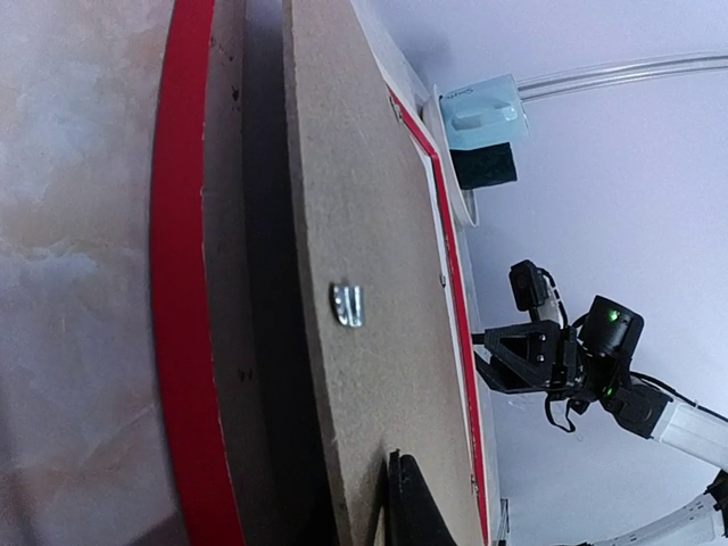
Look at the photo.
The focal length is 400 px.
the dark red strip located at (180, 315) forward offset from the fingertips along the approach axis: 0.010 metres
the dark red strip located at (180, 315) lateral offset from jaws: Left by 0.043 metres
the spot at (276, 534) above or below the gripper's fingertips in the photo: Below
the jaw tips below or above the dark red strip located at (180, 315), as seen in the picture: Below
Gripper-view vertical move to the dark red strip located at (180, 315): Up
